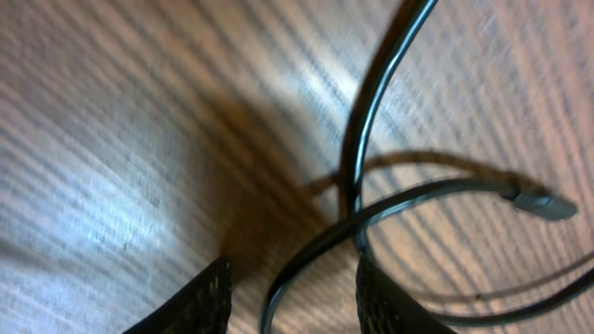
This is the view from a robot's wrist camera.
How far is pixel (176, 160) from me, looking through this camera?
approx. 8.1 cm
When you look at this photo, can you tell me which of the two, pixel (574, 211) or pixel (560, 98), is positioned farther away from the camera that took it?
pixel (574, 211)
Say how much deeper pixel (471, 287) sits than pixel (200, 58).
approx. 5.1 cm
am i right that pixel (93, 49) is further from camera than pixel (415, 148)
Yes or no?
no
